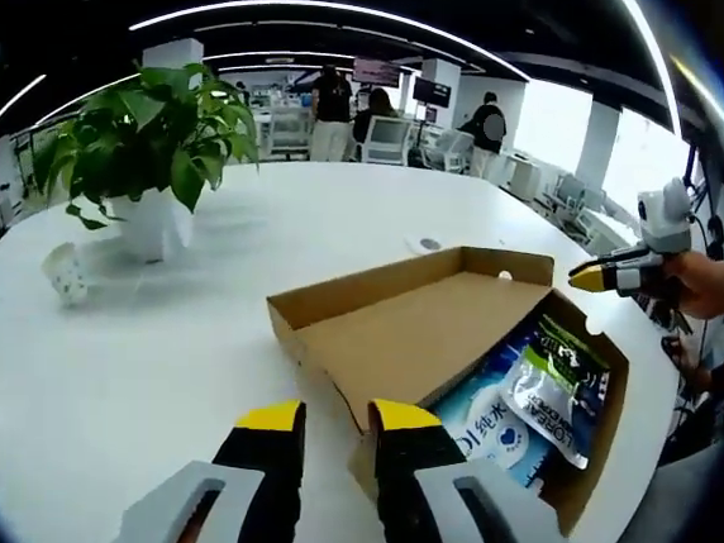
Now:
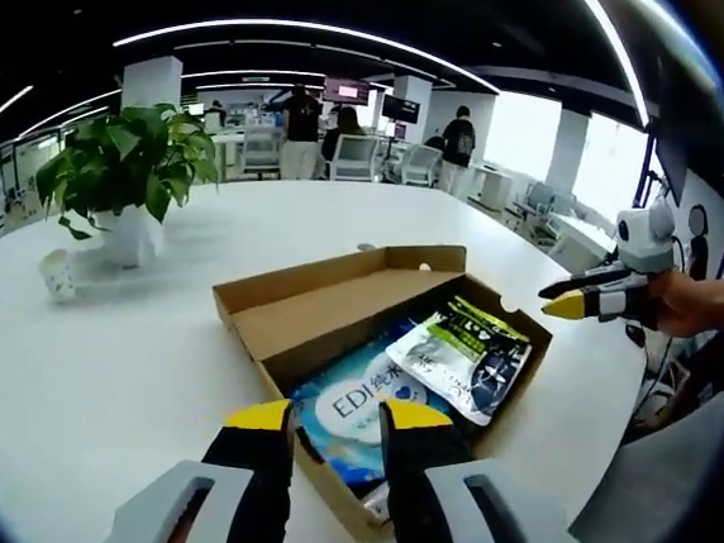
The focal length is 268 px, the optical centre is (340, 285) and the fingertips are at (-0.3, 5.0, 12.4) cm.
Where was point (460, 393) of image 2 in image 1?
[563, 434]
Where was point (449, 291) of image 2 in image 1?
[539, 309]
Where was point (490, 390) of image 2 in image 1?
[585, 427]
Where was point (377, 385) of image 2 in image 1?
[483, 429]
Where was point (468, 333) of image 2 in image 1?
[562, 361]
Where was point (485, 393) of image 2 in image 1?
[581, 431]
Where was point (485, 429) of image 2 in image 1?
[583, 473]
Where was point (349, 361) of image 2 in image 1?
[451, 400]
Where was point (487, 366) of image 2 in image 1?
[581, 399]
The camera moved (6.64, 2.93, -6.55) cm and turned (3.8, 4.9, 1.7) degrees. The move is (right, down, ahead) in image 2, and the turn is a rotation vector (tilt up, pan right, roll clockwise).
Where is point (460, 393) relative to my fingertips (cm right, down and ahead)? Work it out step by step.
Match in image 1: (563, 434)
Lens distortion: too large to triangulate
Depth: about 20.4 cm
Right of the camera: about 10.5 cm
Down from the camera: about 9.5 cm
Offset = (right, down, depth) - fingertips = (10.5, 9.5, 20.4) - (-0.3, 5.0, 12.4) = (10.8, 4.5, 8.0) cm
Between the fingers? no
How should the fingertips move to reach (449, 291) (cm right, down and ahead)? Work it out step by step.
Match in image 1: (539, 309)
Lens distortion: too large to triangulate
Depth: about 32.5 cm
Right of the camera: about 14.1 cm
Down from the camera: about 0.8 cm
Offset = (right, down, depth) - fingertips = (14.1, 0.8, 32.5) - (-0.3, 5.0, 12.4) = (14.4, -4.2, 20.1) cm
Between the fingers? no
